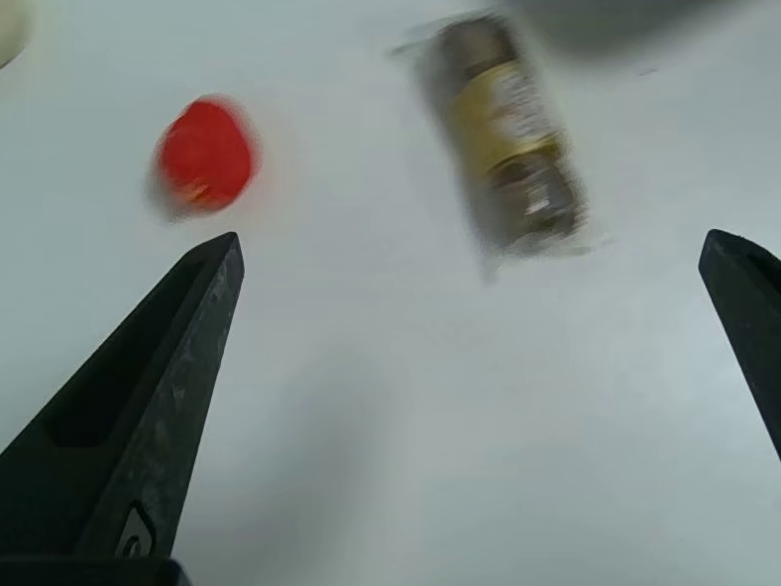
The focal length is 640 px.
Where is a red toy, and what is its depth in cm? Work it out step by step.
Pixel: (205, 147)
Opposite edges: (181, 114), (235, 199)
Apparent span = √((235 − 181)² + (199 − 114)²) = 101 px
Actual span ≈ 4.6 cm
Distance = focal length × actual span ÷ apparent span = 640 × 4.6 ÷ 101 = 29.1 cm
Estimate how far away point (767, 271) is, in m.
0.11
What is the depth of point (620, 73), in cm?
33.9
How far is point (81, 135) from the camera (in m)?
0.34
